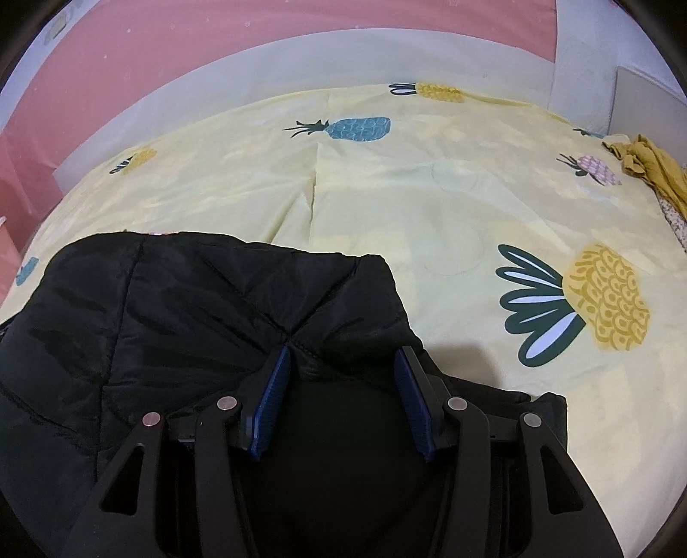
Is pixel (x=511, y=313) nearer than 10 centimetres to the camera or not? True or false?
False.
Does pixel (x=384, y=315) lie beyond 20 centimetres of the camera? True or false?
False.
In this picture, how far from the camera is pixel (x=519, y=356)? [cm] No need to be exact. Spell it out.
Twelve centimetres.
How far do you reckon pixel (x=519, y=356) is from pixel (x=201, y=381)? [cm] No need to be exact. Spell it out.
Seventeen centimetres.
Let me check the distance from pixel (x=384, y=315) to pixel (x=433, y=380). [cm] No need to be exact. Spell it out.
Four centimetres.
